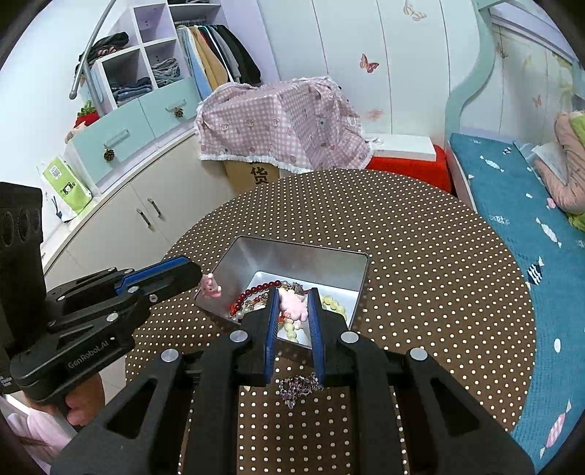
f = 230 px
Give me the depth of the spot at pixel 177,202.
95.6 cm.
i need the depth for the spot at pixel 248,181
116.6 cm.
Figure out the depth difference between the spot at pixel 329,97 and the closer brown polka-dot round table at pixel 421,256
76.7 cm.
How far are the brown polka-dot round table at pixel 421,256 and the spot at pixel 329,97 from each other?
108.7 cm.
Hey, which is nearer the camera, the silver metal tin at pixel 293,259 or the spot at pixel 453,144?
The silver metal tin at pixel 293,259.
